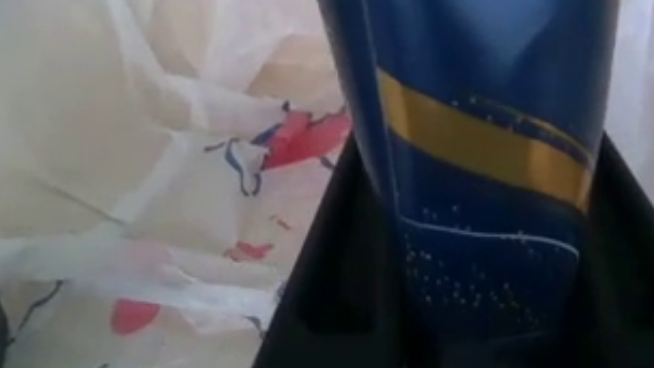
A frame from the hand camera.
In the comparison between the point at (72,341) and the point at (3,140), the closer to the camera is the point at (72,341).
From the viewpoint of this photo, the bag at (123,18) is 26.7 centimeters away.
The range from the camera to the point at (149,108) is 25.4 centimeters.
